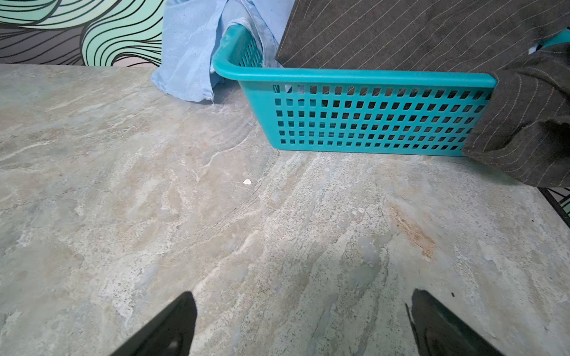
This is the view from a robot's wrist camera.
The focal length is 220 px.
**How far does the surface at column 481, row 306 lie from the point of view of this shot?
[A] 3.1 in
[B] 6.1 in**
[B]

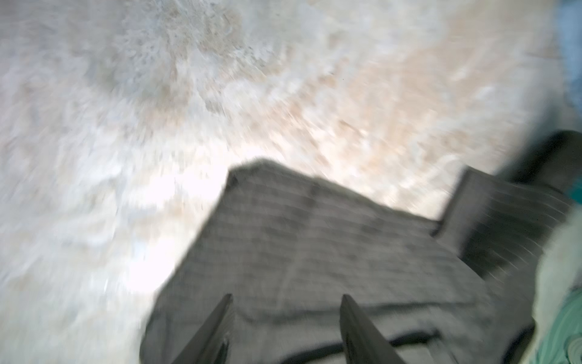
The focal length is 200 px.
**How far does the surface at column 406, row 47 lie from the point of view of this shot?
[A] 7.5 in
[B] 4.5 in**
[A]

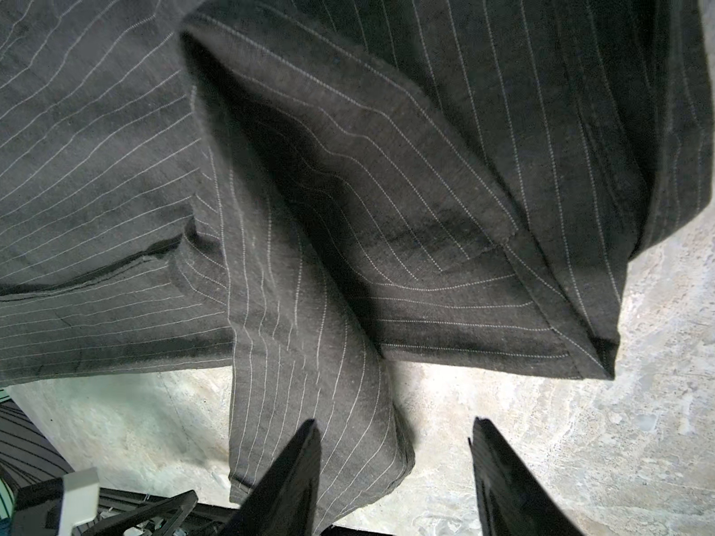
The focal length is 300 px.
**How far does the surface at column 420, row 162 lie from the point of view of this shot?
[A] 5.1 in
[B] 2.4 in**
[A]

